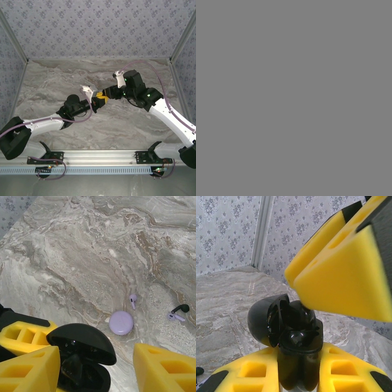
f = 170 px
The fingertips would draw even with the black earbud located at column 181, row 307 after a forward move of 21 centimeters.
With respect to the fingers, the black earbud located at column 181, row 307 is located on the right.
